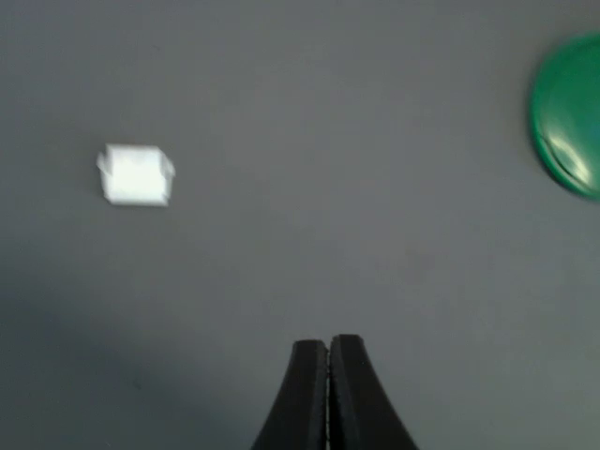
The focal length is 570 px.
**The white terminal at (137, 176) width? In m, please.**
My estimate is 0.032 m.

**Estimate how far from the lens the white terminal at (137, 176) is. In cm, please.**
Close to 25.9 cm.

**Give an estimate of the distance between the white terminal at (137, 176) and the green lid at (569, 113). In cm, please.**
Roughly 22.7 cm in a straight line.

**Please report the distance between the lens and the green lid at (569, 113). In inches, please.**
The depth is 12.1 in.

